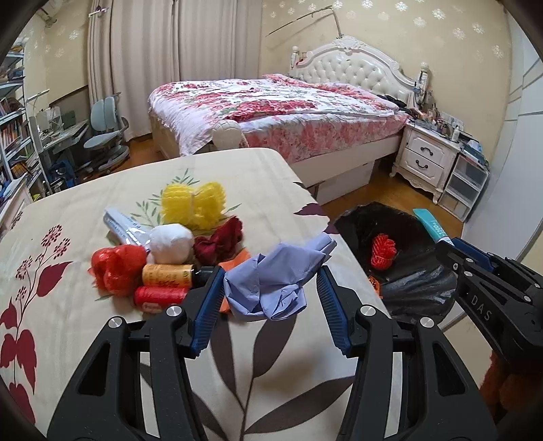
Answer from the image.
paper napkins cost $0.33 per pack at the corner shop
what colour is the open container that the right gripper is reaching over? black
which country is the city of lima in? peru
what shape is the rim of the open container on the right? it's round.
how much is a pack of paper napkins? a pack of paper napkins is $0.33.
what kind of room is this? a bedroom
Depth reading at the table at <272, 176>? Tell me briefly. Approximately 0.33 metres.
